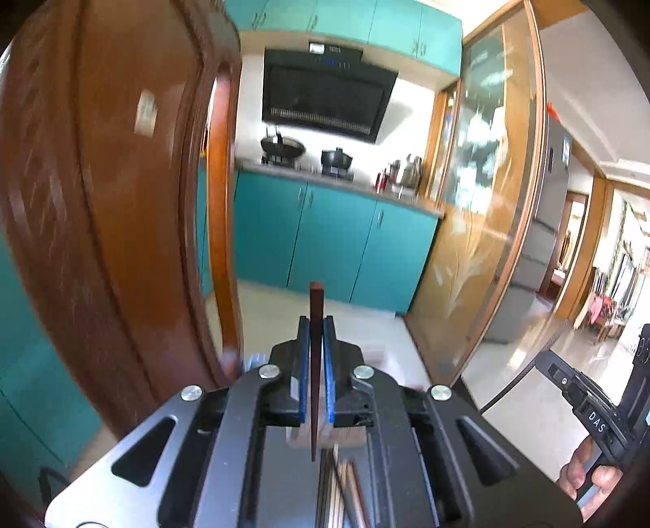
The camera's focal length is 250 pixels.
camera proximity the point at (301, 354) vs the point at (261, 116) = the point at (301, 354)
the point at (269, 286) distance to camera = 1.6 metres
depth at the point at (506, 320) = 1.5 metres
range to the point at (356, 449) = 0.3 metres
closer to viewer the point at (248, 248) vs the point at (173, 249) = the point at (173, 249)
